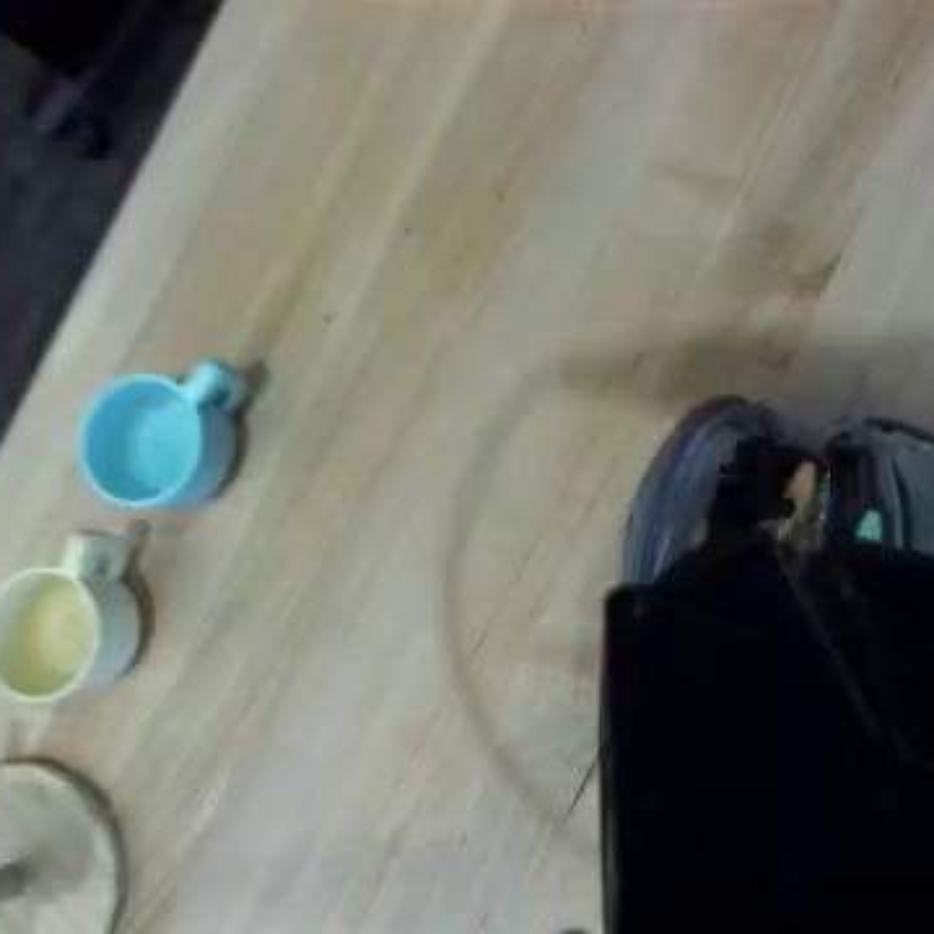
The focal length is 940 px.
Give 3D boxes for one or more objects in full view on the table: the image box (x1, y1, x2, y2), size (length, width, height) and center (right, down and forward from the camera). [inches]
blue mug: [80, 361, 249, 509]; [2.7, 2.2, 1.6]; [-4.8, -0.4, 16.8] in

